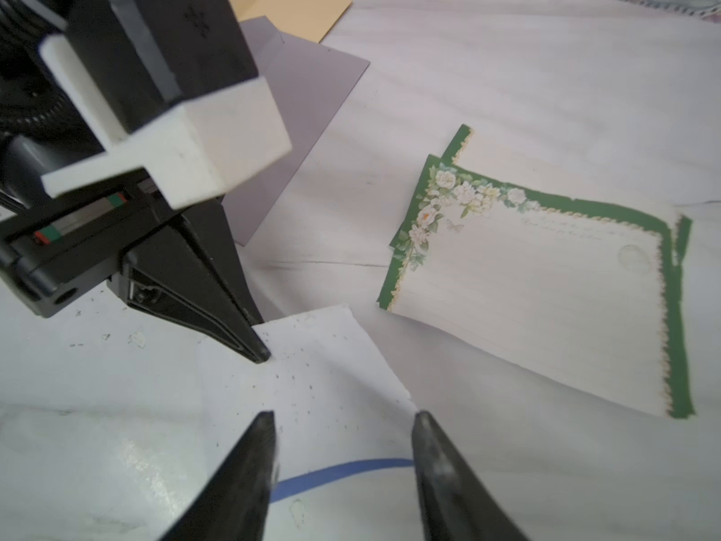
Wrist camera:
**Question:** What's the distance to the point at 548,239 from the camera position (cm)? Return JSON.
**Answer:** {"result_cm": 21.6}

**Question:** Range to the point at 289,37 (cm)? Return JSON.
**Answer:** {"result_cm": 31.5}

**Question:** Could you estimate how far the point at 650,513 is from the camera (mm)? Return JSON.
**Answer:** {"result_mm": 160}

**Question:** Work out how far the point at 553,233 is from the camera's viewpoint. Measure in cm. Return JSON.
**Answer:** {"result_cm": 21.9}

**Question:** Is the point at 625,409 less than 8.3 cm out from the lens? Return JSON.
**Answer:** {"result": false}

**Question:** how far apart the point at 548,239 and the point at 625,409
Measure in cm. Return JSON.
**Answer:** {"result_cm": 10.0}

